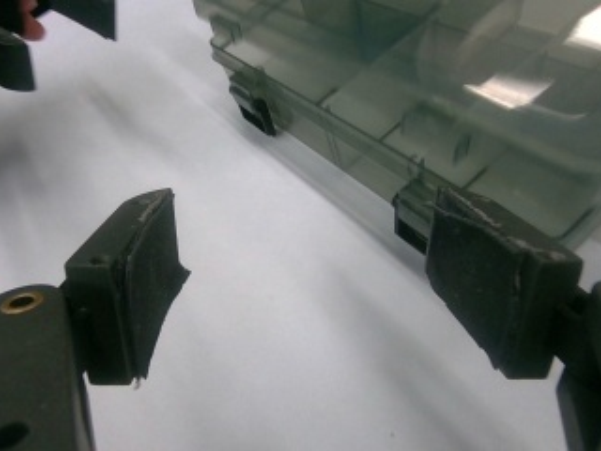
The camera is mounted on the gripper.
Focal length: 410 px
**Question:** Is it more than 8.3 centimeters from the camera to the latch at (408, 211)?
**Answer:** Yep

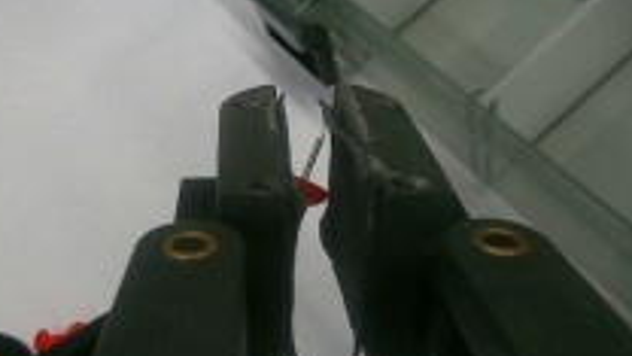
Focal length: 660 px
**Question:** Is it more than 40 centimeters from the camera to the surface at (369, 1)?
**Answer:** Nope

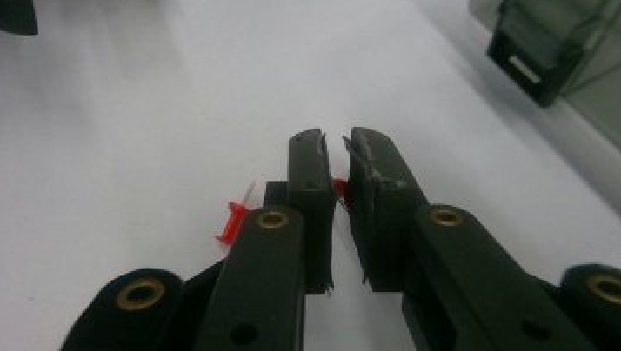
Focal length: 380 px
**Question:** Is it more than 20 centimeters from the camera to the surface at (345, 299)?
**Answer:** Nope

